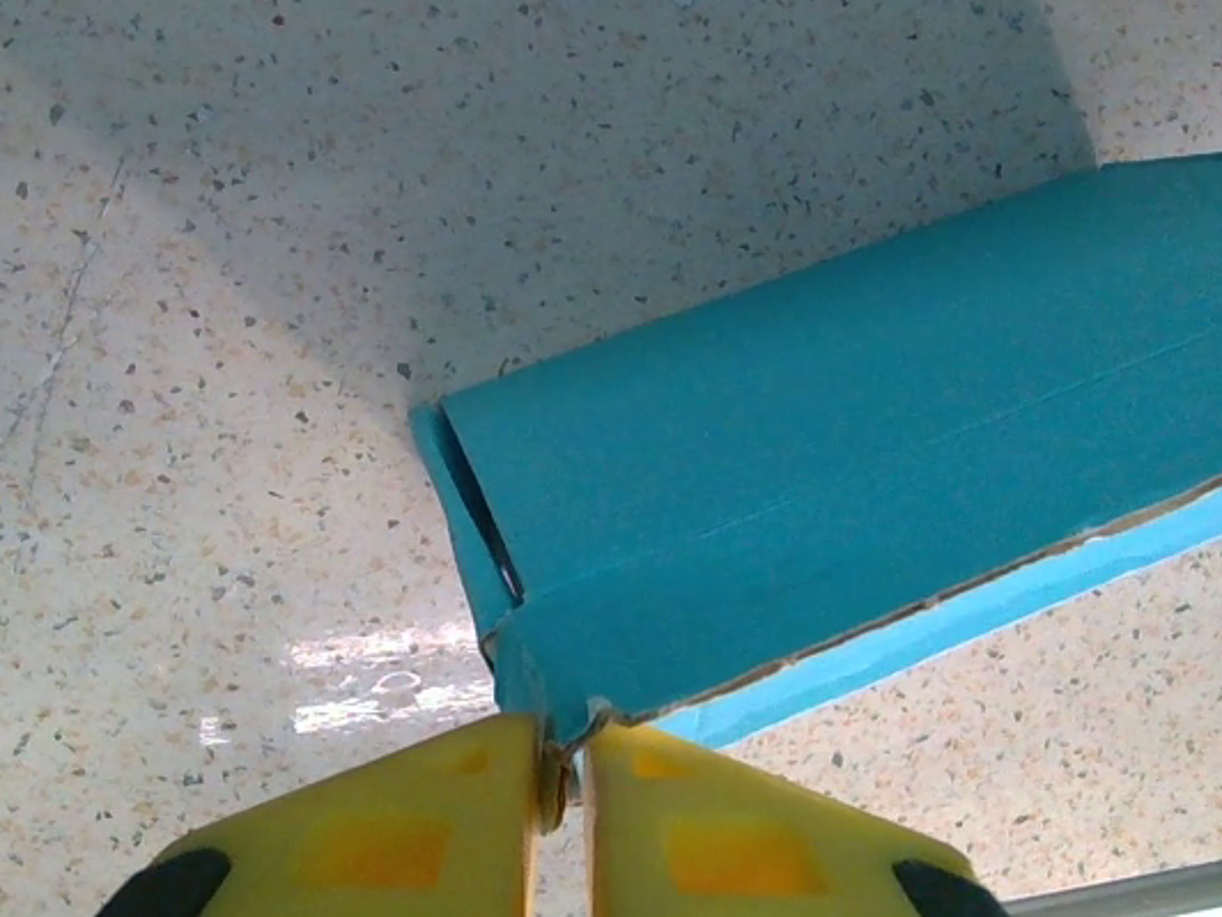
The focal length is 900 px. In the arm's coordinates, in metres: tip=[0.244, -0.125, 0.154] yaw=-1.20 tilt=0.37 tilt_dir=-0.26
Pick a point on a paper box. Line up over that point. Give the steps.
Paper box: pixel (848, 483)
Going straight down, the gripper lands at: (536, 705)
Offset right in the image: about 0.046 m
Offset up in the image: about 0.022 m
Image right, in the arm's axes = (cos(yaw), sin(yaw)) = (cos(-1.20), sin(-1.20)) = (0.362, -0.932)
Image up, in the arm's axes = (-sin(yaw), cos(yaw)) = (0.932, 0.362)
Move = offset right * image right + offset up * image up = 0.046 * (0.362, -0.932) + 0.022 * (0.932, 0.362) = (0.037, -0.035) m
Goal = tip + move = (0.244, -0.125) + (0.037, -0.035) = (0.281, -0.160) m
Length of the move = sqrt(0.037^2 + (-0.035)^2) = 0.051 m
Lined up already (within 0.02 m)? 0.051 >= 0.02, so no
